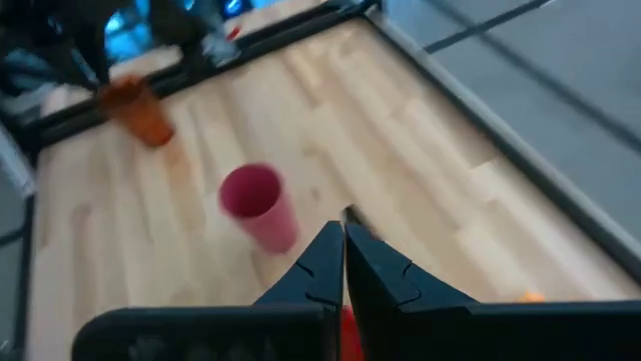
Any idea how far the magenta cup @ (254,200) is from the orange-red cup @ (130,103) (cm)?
approximately 29.1 cm
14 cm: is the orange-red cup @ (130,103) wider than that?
no
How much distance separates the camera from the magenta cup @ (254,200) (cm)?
approximately 42.8 cm
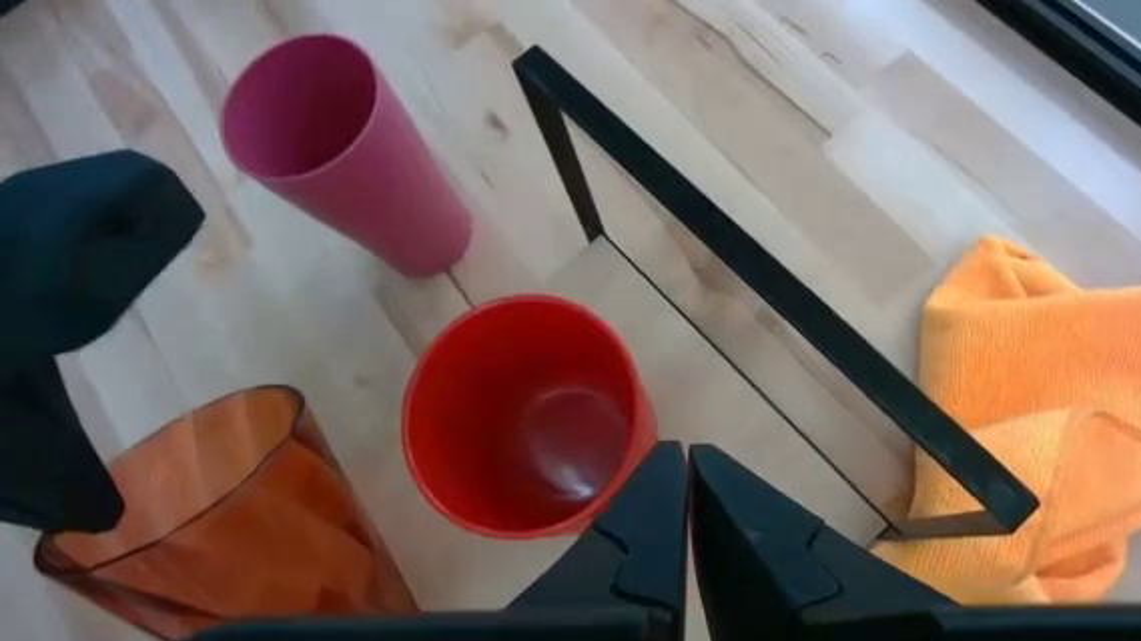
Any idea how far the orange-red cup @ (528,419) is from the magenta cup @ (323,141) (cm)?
approximately 18.3 cm
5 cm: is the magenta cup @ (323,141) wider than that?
yes
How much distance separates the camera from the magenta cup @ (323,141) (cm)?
approximately 33.9 cm
